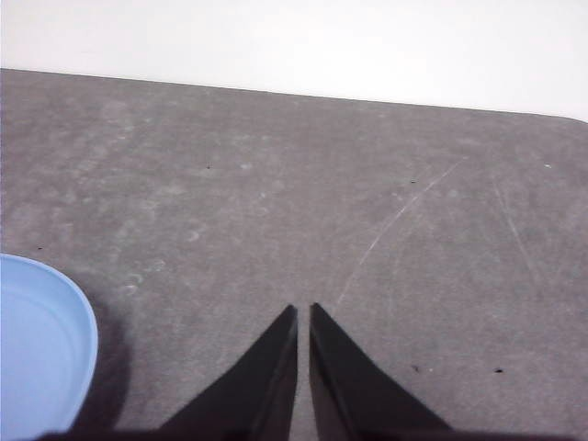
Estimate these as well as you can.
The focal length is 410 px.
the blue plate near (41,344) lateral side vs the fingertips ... left
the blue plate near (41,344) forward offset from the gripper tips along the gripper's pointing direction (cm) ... 9.3
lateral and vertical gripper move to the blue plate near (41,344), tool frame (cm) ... 15.0 to the left, 8.2 down
